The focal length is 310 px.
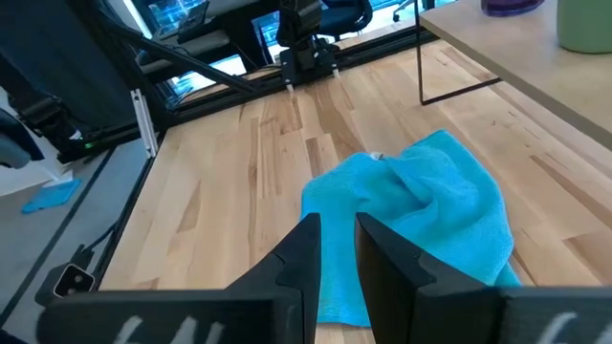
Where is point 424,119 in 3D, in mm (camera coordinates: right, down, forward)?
(175, -82, 482)

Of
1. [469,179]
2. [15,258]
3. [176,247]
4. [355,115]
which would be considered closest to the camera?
[469,179]

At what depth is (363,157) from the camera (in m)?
0.352

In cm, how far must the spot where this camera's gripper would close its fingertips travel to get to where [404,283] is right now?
4.7

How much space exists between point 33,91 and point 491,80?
89.1 centimetres

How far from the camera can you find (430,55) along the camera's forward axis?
24.77 inches

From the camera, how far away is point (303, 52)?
0.662 meters

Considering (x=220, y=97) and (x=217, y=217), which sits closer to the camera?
(x=217, y=217)

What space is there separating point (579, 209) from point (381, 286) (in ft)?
1.116

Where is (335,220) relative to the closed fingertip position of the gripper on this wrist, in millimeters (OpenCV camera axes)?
(17, 39, 261)

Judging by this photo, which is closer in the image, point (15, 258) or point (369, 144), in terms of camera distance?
point (369, 144)

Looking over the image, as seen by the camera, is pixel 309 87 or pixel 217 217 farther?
pixel 309 87

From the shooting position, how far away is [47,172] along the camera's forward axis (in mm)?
2540

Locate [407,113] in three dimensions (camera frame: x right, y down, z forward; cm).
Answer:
(15.7, -9.7, 50.6)

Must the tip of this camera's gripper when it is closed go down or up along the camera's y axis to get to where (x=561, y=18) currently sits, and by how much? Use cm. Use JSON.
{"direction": "up", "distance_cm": 14.6}

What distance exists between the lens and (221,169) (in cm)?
53.8

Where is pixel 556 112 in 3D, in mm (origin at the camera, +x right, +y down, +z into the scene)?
(178, -44, 224)

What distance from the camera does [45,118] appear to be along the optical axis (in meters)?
0.661

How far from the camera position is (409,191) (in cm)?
33.9

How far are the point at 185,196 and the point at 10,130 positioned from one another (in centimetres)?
261.8

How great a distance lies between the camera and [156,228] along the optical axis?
1.538 ft

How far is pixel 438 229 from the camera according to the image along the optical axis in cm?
31.3

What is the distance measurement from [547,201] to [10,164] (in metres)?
3.101

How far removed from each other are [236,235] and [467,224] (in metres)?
0.278

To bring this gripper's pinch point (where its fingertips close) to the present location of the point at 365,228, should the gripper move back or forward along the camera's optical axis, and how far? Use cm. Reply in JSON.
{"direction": "back", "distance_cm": 1.9}

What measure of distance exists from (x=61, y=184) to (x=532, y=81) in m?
3.144

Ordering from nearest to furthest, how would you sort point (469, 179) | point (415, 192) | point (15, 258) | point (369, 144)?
point (415, 192) → point (469, 179) → point (369, 144) → point (15, 258)
